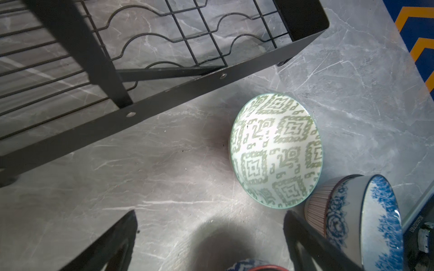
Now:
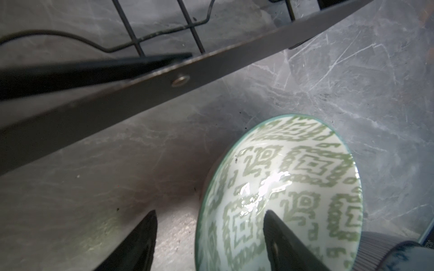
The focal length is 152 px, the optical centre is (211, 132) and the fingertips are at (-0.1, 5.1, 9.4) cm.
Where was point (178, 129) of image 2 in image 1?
[214, 110]
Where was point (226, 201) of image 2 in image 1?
[242, 151]
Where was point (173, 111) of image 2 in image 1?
[210, 100]
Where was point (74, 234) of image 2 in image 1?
[162, 160]
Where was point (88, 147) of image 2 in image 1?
[169, 116]
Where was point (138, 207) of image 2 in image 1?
[193, 151]
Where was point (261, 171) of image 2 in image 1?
[263, 136]
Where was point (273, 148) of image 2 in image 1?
[269, 121]
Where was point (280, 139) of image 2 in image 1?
[272, 113]
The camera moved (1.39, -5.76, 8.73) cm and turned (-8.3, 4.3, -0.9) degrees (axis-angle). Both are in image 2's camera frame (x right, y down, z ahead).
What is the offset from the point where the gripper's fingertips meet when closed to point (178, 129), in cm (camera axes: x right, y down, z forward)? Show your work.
Same point in image 1: (214, 110)
Lens distortion: small
Corrected for the turn = (214, 110) rotated by (8.3, -4.3, 0.9) degrees = (203, 87)
Parallax in y = 87 - 129 = -42 px
Pixels from centre = 87 - 132 = -45 px
Depth = (focal length * move down - pixels from centre * move ahead) / parallax = (152 * (-5.76) - (-45) * 8.73) / (-42) = (-875.52 - (-392.85)) / (-42) = -482.67 / (-42) = 11.5 cm
Right of the camera = (x - centre x) * depth / focal length = (178 - 211) * 11.5 / 152 = -2.5 cm
Down from the camera = (y - centre y) * depth / focal length = (129 - 132) * 11.5 / 152 = -0.2 cm
Offset = (right, down, depth) - fingertips = (-2.5, -0.2, 11.5) - (-0.1, 5.1, 9.4) = (-2.4, -5.3, 2.1) cm
Between the fingers? no
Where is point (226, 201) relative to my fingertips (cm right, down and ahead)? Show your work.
Same point in image 1: (242, 151)
Lens distortion: small
Corrected for the turn = (242, 151) rotated by (8.3, -4.3, 0.9) degrees = (230, 129)
Parallax in y = 129 - 201 = -72 px
Pixels from centre = 129 - 132 = -3 px
Depth = (focal length * move down - pixels from centre * move ahead) / parallax = (152 * (-5.76) - (-3) * 8.73) / (-72) = (-875.52 - (-26.19)) / (-72) = -849.33 / (-72) = 11.8 cm
Right of the camera ≈ 1.2 cm
Down from the camera ≈ 5.0 cm
Offset = (right, down, depth) - fingertips = (1.2, 5.0, 11.8) - (-0.1, 5.1, 9.4) = (1.3, -0.1, 2.4) cm
Between the fingers? no
